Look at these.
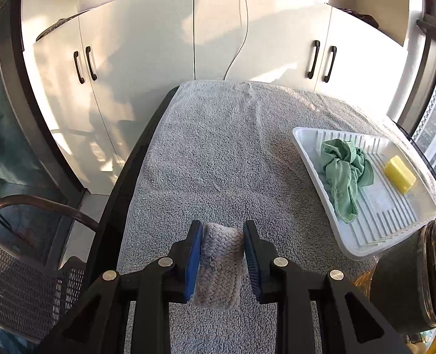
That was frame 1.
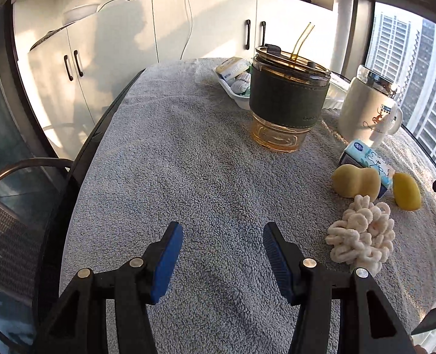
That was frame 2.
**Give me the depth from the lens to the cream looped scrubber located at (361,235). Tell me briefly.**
Maybe 11.2 cm.

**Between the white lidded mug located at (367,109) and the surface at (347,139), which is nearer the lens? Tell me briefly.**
The white lidded mug located at (367,109) sits closer.

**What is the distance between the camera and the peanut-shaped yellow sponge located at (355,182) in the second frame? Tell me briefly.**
Its depth is about 14.9 cm.

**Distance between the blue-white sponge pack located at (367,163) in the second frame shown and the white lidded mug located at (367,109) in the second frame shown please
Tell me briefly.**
My estimate is 8.5 cm.

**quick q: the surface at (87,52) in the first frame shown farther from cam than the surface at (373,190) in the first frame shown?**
Yes

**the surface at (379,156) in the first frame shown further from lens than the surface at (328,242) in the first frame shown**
Yes

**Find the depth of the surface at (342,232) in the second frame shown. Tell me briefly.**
Around 11.8 cm.

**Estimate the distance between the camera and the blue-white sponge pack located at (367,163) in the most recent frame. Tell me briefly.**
Roughly 16.8 cm.

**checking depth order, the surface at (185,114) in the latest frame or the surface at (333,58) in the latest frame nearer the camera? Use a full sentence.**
The surface at (185,114) in the latest frame is the nearer one.

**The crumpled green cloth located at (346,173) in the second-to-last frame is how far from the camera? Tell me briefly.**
Somewhere near 18.3 cm.

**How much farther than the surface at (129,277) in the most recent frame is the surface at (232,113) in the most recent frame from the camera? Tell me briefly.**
21.0 cm.

